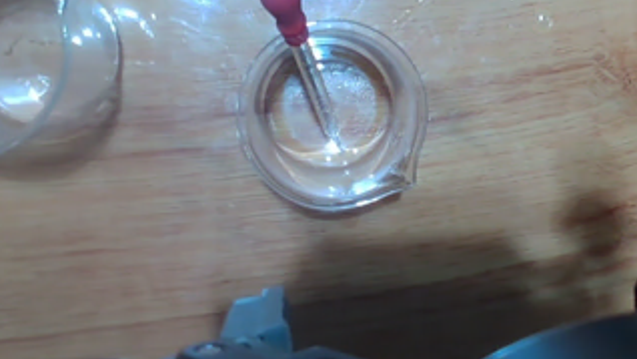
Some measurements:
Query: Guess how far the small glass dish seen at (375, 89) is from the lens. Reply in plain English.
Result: Looks like 0.422 m.
